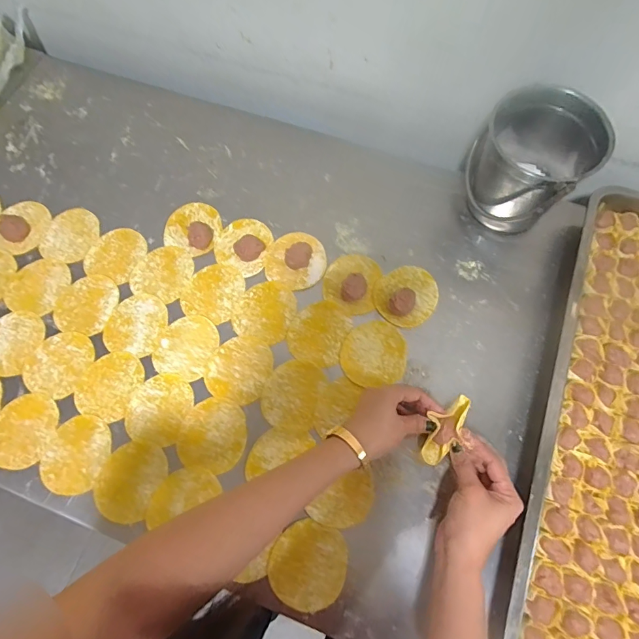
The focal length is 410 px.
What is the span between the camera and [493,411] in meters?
0.489

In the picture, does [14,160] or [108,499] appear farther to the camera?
[14,160]

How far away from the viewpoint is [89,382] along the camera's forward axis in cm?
51.1

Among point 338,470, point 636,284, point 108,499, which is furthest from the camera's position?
point 636,284

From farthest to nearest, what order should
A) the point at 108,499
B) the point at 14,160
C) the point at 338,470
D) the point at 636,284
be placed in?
the point at 14,160
the point at 636,284
the point at 108,499
the point at 338,470

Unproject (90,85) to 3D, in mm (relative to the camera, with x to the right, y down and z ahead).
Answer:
(-375, -383, 670)

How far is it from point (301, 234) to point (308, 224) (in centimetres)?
1.9

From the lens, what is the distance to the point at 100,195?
0.615 m

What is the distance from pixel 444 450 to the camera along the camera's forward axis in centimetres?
43.9

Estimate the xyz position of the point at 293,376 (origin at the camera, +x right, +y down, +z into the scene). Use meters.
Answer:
(-0.033, 0.071, 0.507)

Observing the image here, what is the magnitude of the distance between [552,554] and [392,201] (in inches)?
18.29

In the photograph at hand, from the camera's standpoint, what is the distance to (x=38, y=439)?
0.488 m

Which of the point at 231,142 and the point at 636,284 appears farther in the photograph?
the point at 231,142

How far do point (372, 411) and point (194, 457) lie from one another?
0.721 feet

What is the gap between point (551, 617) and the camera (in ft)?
1.278

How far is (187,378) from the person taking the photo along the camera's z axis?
0.505 metres

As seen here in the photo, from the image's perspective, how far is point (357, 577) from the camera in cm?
43.6

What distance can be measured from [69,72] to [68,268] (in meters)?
0.365

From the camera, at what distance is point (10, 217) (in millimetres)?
586

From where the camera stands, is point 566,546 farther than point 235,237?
No

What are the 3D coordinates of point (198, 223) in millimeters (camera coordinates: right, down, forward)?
(-169, -135, 572)

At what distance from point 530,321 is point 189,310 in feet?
1.458

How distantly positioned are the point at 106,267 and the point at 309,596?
1.583ft
